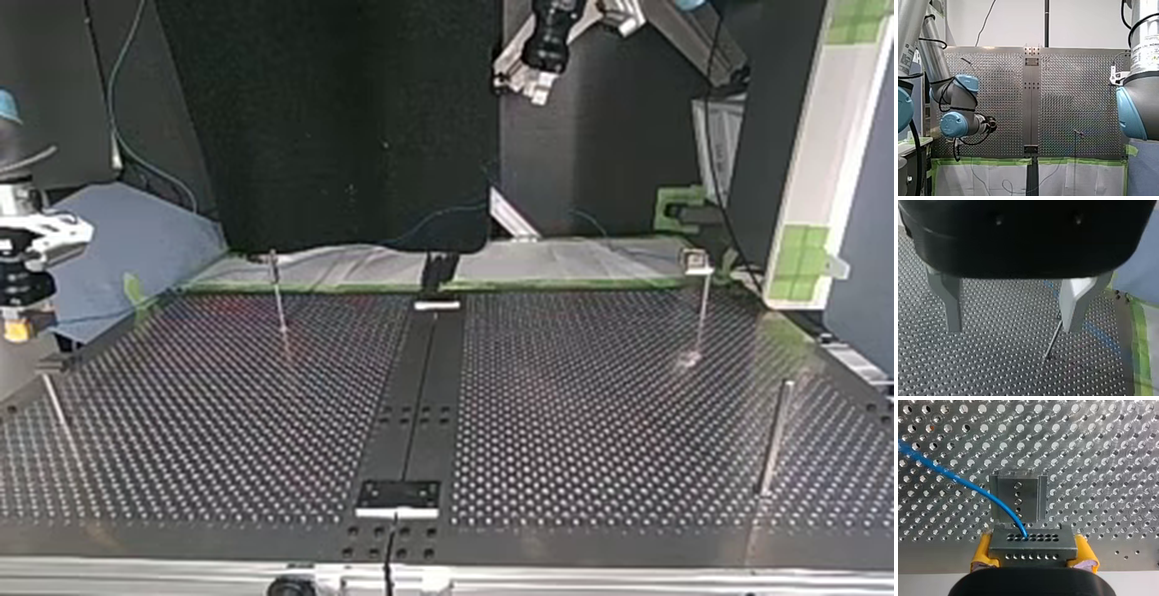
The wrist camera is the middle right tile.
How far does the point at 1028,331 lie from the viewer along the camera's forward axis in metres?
0.881

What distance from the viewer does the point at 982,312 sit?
0.890 meters

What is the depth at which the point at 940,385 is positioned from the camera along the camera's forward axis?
2.188 ft

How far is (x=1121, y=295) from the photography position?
1159 millimetres

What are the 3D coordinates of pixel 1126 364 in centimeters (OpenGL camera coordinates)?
(22.7, -15.6, -88.7)

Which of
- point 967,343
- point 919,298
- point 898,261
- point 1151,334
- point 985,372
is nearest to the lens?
point 985,372

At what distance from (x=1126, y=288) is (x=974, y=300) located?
628mm

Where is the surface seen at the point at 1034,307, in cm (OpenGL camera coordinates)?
(1.6, -2.5, -97.1)

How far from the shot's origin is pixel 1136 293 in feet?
4.333

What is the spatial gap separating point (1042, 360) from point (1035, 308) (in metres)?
0.192

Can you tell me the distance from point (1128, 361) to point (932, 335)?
18.33 inches

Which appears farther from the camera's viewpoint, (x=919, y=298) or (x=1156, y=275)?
(x=1156, y=275)

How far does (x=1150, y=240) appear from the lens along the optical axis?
1443 mm

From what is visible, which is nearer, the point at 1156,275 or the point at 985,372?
the point at 985,372

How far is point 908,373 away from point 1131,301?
733 millimetres

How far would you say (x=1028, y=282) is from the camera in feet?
3.511

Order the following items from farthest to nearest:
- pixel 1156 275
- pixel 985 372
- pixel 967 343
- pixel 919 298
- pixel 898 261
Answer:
pixel 1156 275
pixel 898 261
pixel 919 298
pixel 967 343
pixel 985 372

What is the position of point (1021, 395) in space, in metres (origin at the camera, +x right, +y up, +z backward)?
(-0.014, -0.190, -0.708)

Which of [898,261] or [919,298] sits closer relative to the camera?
[919,298]

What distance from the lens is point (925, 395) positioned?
636mm

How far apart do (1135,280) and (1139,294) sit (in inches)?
2.38

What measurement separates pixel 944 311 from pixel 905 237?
359mm

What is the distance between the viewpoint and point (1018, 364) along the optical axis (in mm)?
779
